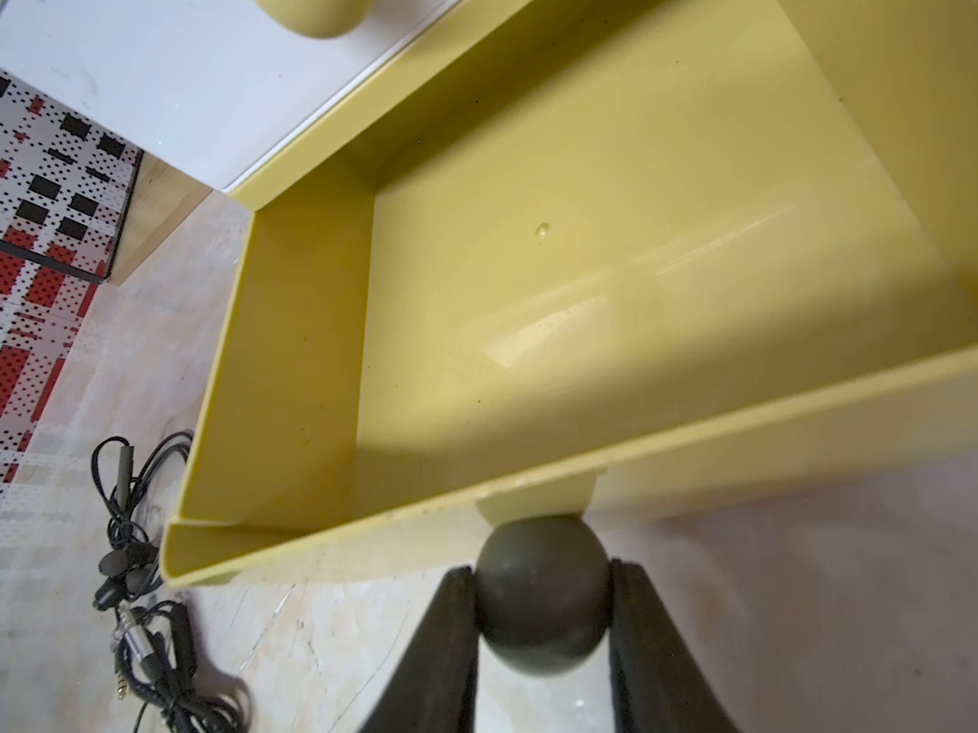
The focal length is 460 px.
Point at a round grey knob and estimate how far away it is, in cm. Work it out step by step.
Position in the image: (541, 569)
Opposite edges: (477, 599), (610, 592)
Size in pixels = sqrt((610 - 477)**2 + (599 - 592)**2) = 133 px
Real size ~ 2.5 cm
Depth = focal length * real size / size in pixels = 460 * 2.5 / 133 = 8.6 cm
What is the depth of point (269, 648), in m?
0.190
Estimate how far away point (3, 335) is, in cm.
48.8
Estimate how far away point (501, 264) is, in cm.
16.7
